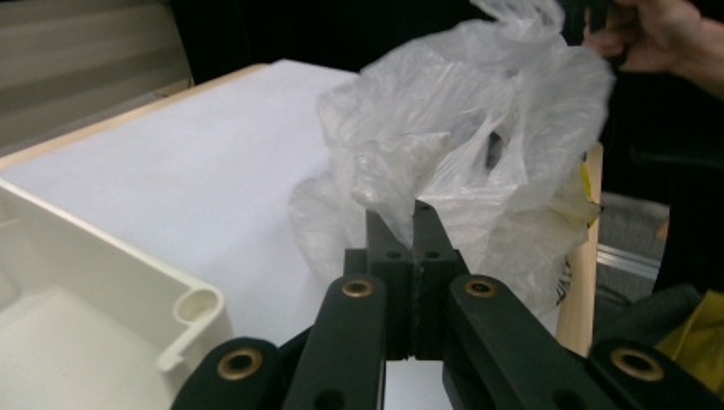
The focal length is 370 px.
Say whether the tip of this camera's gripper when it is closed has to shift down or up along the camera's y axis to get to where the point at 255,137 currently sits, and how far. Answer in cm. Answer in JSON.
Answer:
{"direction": "up", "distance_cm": 8.4}

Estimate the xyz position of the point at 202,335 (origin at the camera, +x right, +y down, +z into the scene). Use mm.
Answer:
(-59, 49, 138)

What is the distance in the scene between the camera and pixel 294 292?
0.832 ft

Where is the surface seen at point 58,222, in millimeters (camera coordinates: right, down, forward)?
(-156, 10, 189)

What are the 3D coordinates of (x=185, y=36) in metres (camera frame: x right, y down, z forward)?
(-0.648, -0.621, 1.360)

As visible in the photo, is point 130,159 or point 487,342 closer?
point 487,342

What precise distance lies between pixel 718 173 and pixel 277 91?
52.5cm

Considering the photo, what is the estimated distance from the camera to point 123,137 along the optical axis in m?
0.41

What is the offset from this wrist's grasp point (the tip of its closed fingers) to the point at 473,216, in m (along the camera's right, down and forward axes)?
(0.031, -0.002, 0.023)

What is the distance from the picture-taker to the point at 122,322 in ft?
0.71

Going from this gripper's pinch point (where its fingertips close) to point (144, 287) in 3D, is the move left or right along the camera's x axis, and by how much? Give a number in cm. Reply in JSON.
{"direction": "left", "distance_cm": 11.4}

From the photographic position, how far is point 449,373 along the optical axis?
0.244 feet

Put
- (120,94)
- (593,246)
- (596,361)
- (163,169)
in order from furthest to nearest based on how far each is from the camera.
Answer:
1. (120,94)
2. (163,169)
3. (593,246)
4. (596,361)

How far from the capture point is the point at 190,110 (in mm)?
480

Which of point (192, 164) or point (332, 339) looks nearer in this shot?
point (332, 339)

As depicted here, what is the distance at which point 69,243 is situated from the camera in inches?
7.72

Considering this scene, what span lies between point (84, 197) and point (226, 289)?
0.601 feet

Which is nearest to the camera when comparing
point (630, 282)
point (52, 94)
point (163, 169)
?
point (163, 169)

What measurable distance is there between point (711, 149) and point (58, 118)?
173.9cm

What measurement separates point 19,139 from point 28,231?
4.641 feet

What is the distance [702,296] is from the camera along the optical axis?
0.34 meters

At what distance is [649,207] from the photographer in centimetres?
145.5

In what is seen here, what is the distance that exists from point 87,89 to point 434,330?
171.5 cm

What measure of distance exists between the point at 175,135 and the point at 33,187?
0.453ft

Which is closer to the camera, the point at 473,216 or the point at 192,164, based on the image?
the point at 473,216

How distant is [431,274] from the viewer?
78mm

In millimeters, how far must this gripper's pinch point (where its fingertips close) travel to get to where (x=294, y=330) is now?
147
